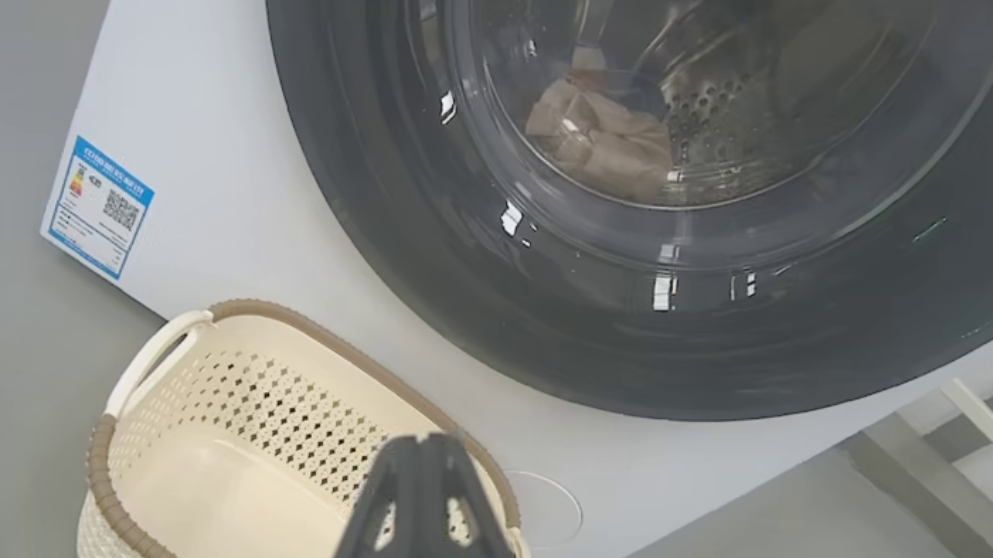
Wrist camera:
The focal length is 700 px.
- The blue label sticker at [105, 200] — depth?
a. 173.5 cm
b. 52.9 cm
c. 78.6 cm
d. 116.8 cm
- b
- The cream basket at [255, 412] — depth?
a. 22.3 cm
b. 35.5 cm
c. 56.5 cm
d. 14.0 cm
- c
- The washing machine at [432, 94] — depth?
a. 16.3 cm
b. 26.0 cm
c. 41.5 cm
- c
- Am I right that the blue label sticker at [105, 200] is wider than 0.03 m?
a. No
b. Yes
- b
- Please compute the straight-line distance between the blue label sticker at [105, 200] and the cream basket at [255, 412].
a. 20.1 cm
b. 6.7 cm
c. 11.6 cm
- a
